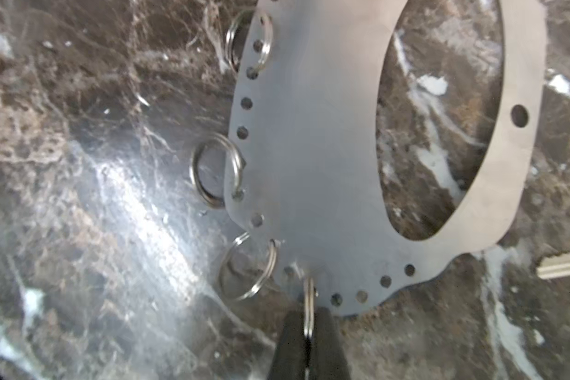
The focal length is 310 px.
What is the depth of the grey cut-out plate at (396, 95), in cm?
12.7
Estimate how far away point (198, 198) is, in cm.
11.2
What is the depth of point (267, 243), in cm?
11.3
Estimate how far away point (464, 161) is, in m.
0.126
